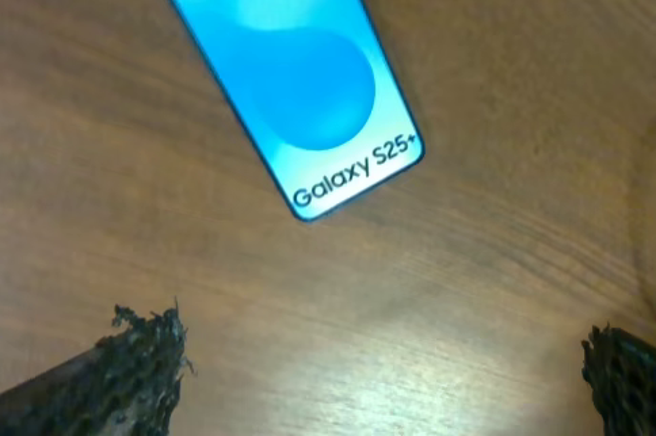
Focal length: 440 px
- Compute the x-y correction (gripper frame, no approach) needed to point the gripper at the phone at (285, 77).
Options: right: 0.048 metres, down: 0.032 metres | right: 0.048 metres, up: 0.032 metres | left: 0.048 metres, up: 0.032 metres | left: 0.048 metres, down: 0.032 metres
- left: 0.048 metres, up: 0.032 metres
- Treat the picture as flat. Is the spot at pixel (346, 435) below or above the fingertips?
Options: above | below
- below
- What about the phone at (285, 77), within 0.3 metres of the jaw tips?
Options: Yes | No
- Yes
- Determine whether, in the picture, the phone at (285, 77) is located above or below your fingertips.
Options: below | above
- above
